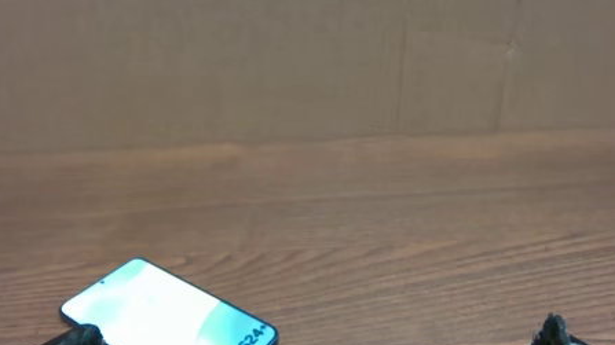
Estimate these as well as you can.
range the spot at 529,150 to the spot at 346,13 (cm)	29.3
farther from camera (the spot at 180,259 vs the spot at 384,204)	spot at 384,204
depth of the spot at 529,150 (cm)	57.0
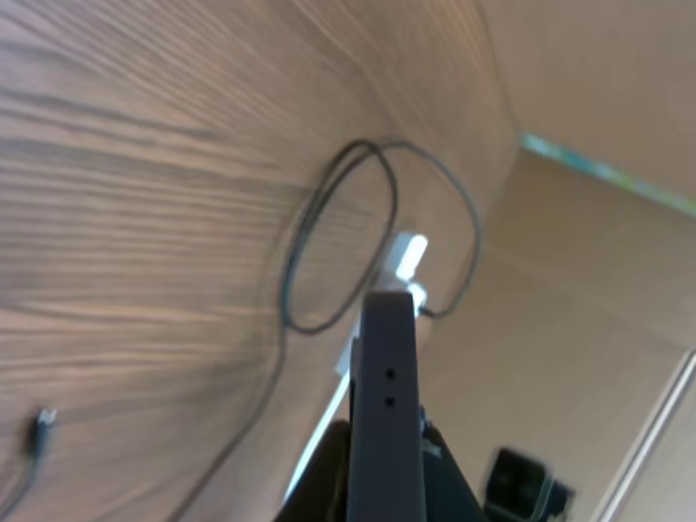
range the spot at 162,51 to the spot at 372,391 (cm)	24.6
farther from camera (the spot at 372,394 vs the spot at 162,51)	spot at 162,51
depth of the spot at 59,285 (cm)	28.2
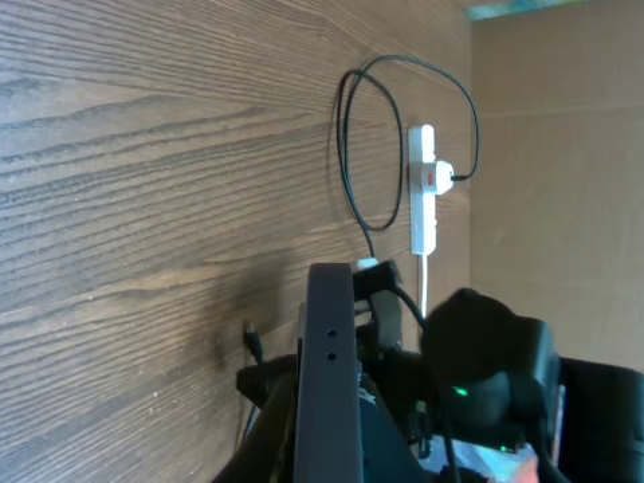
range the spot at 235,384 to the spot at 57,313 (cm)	16.8
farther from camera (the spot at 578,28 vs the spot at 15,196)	spot at 578,28
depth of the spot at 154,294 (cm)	30.0
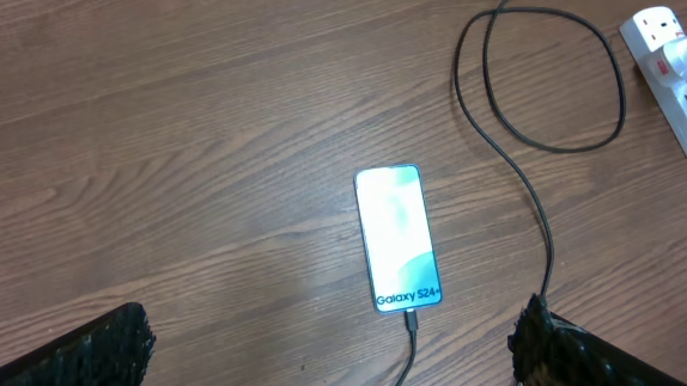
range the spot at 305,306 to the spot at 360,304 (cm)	6.0
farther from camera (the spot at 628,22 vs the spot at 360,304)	spot at 628,22
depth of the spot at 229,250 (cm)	42.3
